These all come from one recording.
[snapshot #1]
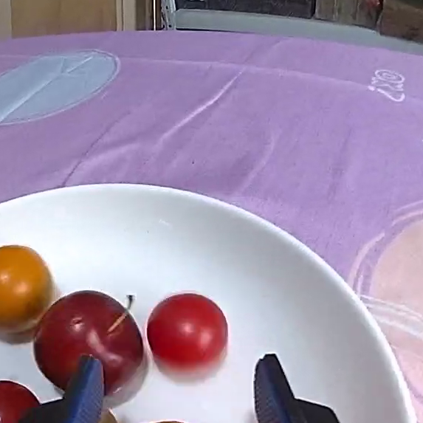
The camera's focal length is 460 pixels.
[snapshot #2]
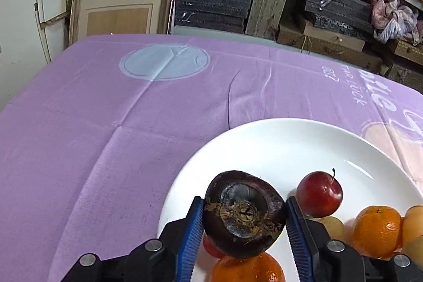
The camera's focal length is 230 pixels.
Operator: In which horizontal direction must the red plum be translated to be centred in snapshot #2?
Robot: left
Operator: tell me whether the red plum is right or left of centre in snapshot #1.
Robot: left
